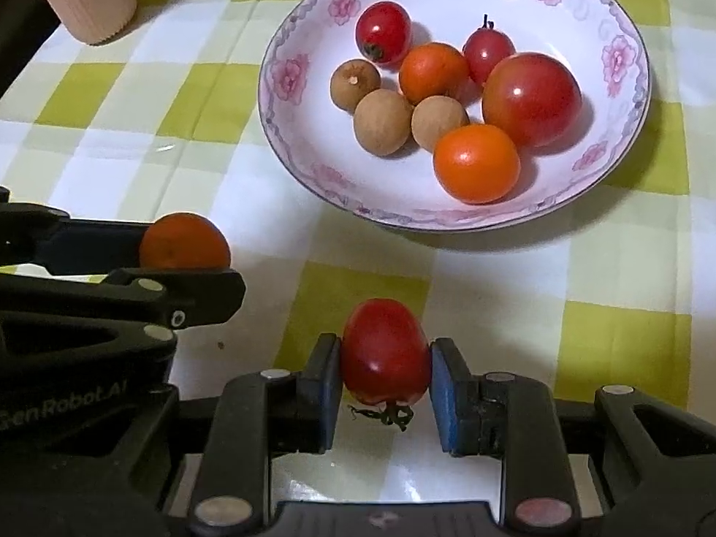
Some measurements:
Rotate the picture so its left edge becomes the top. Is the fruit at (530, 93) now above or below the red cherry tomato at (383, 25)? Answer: below
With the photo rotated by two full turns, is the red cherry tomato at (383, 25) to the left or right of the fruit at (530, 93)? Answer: left
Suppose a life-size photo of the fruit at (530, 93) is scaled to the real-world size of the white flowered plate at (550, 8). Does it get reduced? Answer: no
